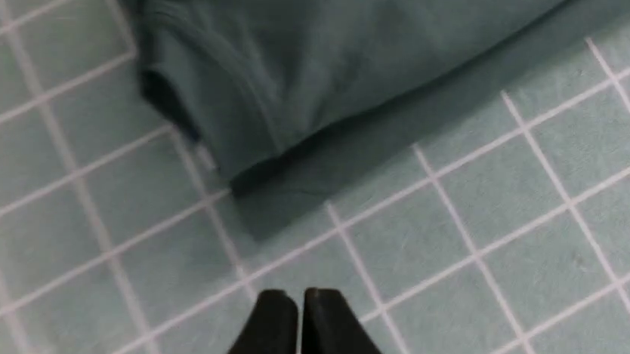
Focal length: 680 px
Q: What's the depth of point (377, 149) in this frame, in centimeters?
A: 30.0 centimeters
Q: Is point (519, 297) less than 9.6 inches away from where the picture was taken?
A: nope
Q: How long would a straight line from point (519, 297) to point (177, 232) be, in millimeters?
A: 155 millimeters
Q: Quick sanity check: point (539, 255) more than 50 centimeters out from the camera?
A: nope
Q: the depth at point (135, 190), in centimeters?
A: 31.0 centimeters
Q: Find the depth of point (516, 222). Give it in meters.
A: 0.315 meters
